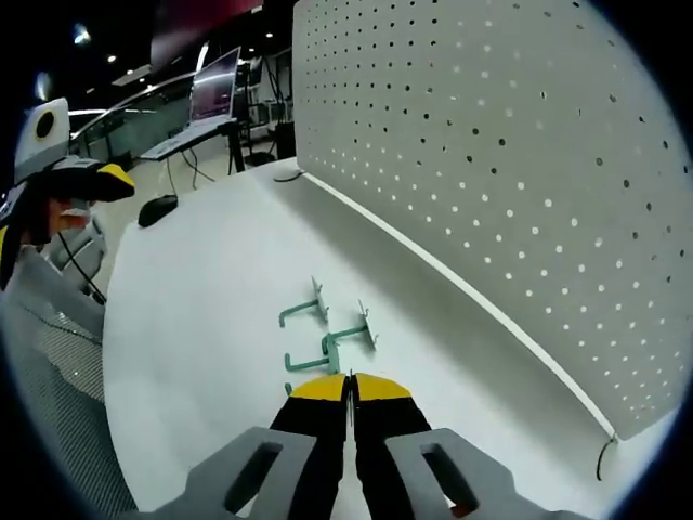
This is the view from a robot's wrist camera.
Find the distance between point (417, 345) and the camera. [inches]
7.0 in
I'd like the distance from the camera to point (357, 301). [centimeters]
21.0 cm
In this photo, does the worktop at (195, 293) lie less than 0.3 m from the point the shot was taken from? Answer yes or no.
Yes
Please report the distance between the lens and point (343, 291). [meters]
0.218 m
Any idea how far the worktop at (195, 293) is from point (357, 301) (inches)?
6.9 in
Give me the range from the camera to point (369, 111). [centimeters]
21.7 cm
